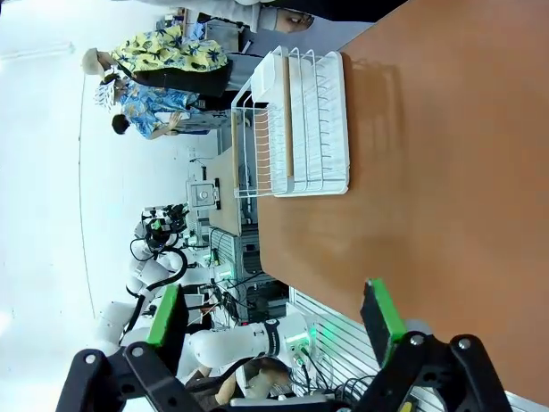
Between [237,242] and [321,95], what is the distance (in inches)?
58.81

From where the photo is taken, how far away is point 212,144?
5.84 m

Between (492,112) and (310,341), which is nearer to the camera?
(492,112)

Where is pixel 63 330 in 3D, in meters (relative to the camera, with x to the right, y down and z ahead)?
(-3.492, 2.040, 4.317)

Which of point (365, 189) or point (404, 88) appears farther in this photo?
point (365, 189)

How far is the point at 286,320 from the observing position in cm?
106.4

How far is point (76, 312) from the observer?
4.49m

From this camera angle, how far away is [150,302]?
1.07m

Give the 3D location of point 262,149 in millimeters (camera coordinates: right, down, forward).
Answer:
(-47, -211, 1201)

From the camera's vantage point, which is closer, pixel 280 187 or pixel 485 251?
pixel 485 251

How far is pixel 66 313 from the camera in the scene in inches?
173.15

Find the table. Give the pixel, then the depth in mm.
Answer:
(439, 168), 446 mm

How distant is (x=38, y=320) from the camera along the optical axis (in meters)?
4.12

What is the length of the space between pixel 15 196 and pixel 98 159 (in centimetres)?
163.7

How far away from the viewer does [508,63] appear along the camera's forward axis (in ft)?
1.01

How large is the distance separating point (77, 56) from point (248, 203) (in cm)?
497.0

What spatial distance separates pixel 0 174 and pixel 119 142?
2252 millimetres

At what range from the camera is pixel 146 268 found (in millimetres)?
1107

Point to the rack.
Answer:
(300, 125)
